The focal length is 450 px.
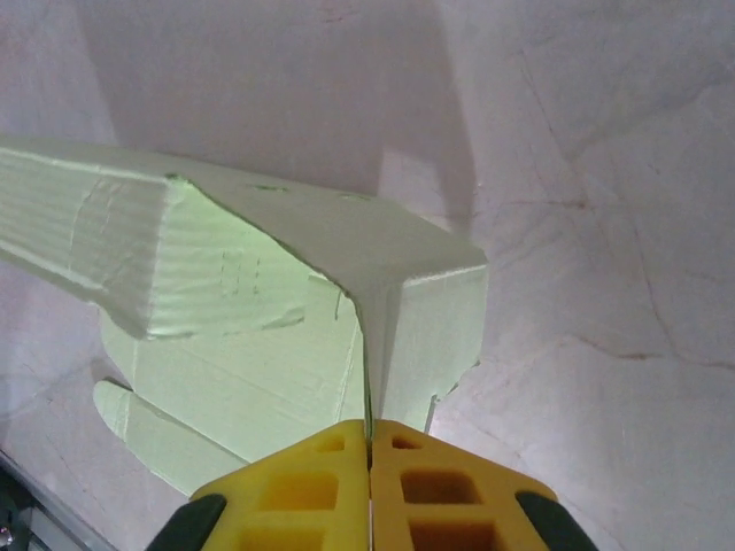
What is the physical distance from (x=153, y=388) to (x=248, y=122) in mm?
158

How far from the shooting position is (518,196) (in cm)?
16.2

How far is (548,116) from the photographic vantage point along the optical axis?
0.510ft

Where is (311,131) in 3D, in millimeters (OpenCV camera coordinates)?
(-22, -64, 199)

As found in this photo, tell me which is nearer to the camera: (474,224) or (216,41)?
(474,224)

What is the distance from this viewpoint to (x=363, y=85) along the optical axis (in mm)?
186

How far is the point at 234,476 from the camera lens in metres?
0.069

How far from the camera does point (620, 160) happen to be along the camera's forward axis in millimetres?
147

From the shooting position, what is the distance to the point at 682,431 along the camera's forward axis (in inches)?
5.72

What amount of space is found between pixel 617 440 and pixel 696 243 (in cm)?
7.0

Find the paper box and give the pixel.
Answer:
(264, 297)

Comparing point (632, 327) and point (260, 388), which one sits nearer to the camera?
point (632, 327)

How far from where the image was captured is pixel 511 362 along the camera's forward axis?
0.169m

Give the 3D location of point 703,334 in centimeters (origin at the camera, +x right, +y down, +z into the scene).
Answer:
(10.7, 1.8, 14.1)

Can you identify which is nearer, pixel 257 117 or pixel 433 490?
pixel 433 490

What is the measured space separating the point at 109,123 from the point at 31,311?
154 millimetres

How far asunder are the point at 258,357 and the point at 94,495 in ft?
0.622

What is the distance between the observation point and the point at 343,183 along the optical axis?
19.4cm
